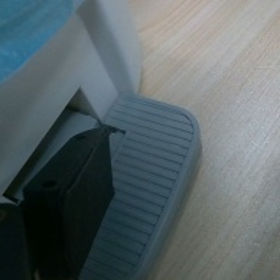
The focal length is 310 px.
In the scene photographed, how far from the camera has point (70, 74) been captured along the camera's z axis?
0.334 feet

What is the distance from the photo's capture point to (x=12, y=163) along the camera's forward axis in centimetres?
9.2

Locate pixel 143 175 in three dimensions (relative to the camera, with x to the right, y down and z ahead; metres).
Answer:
(0.002, 0.013, 0.114)

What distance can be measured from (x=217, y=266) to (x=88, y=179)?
0.054 metres

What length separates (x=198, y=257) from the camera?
104 millimetres

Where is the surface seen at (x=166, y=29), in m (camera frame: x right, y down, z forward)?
(0.014, -0.059, 0.164)

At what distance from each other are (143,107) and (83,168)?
0.191 feet

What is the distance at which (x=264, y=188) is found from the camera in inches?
4.28

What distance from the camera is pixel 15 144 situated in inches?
3.64

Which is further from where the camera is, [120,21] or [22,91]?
[120,21]

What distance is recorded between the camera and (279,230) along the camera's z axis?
101 mm

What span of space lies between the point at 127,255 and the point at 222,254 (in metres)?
0.031

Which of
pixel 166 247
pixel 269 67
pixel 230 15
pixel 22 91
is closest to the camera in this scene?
pixel 22 91

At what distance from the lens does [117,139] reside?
0.409 ft

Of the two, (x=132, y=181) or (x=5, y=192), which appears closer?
(x=5, y=192)

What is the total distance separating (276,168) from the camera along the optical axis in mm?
111

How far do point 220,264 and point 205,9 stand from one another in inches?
5.08
